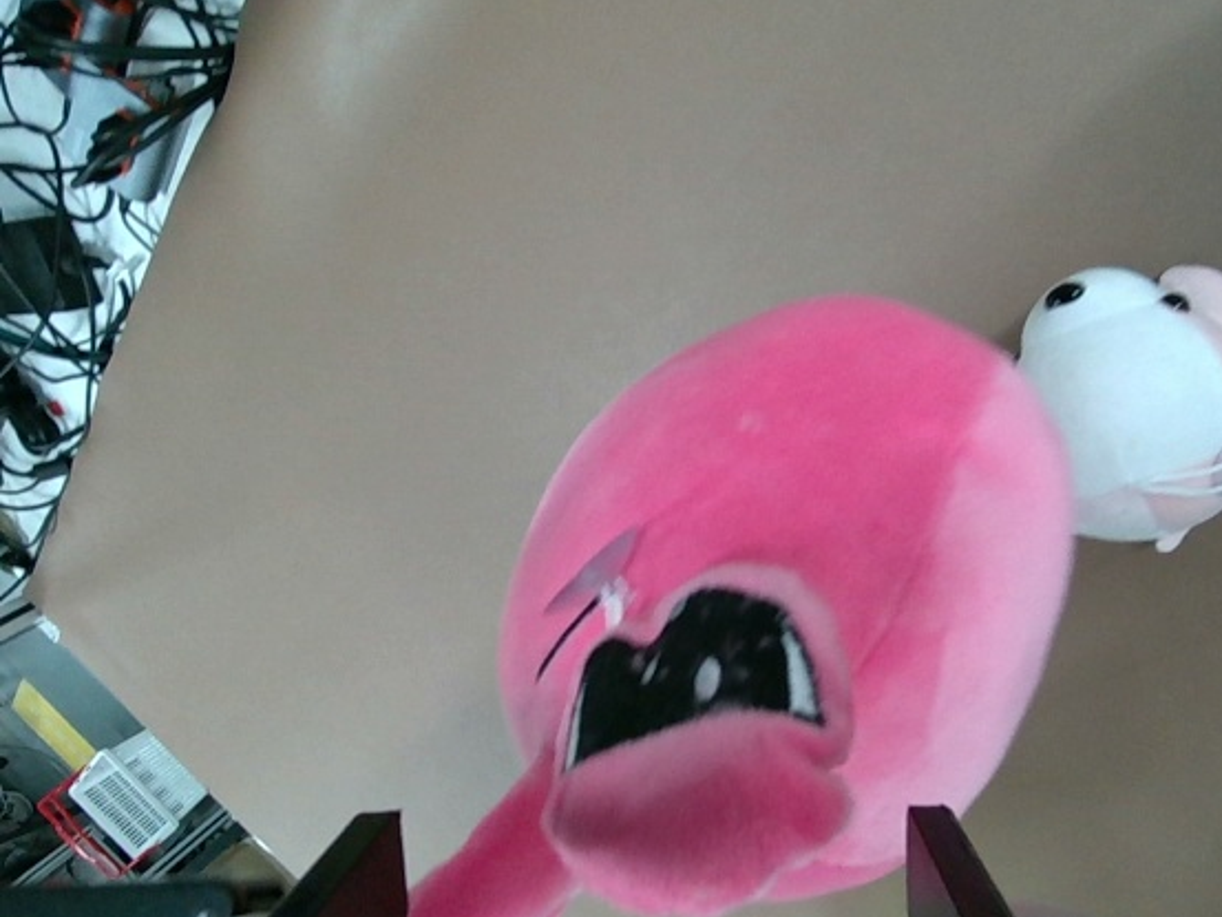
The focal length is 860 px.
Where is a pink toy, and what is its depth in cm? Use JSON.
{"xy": [787, 586], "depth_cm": 15.1}
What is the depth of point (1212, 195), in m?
0.41
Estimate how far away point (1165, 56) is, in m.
0.39
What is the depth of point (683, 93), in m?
0.49
